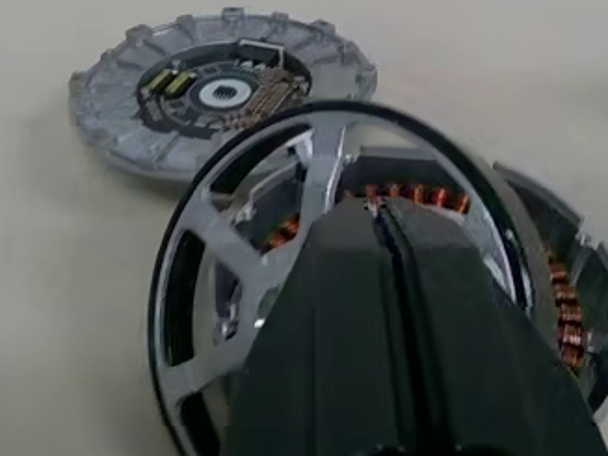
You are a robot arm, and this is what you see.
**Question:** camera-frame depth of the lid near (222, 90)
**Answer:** About 22.9 centimeters from the camera.

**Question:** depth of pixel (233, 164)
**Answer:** About 14.3 centimeters from the camera.

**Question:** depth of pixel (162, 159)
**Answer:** About 19.6 centimeters from the camera.

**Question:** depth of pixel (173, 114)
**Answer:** About 22.0 centimeters from the camera.

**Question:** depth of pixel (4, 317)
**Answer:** About 19.2 centimeters from the camera.

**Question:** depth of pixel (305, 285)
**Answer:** About 7.5 centimeters from the camera.

